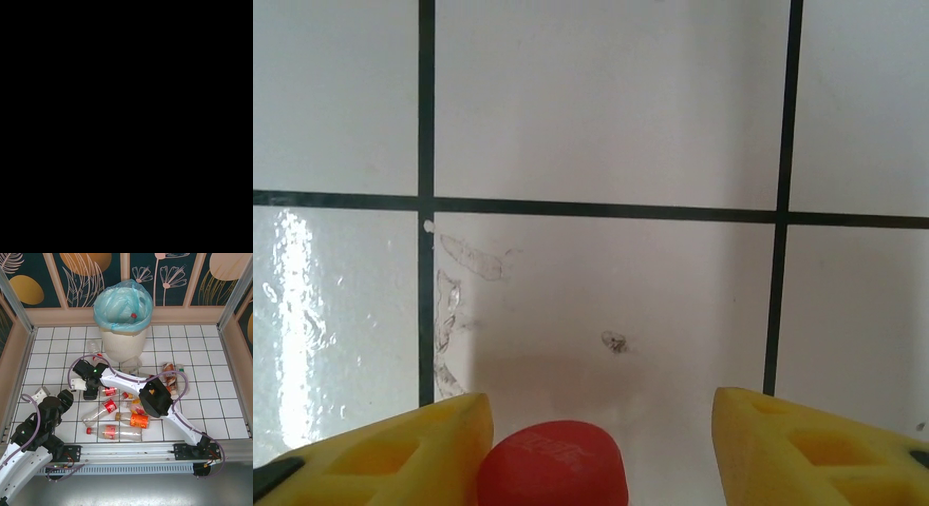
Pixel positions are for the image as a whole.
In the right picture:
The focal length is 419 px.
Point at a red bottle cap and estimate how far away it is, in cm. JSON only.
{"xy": [551, 464], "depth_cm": 7.9}
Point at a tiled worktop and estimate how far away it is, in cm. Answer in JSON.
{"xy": [602, 105], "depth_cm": 11.2}
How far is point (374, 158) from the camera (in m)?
0.104
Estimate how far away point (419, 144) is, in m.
0.106
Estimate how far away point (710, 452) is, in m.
0.126
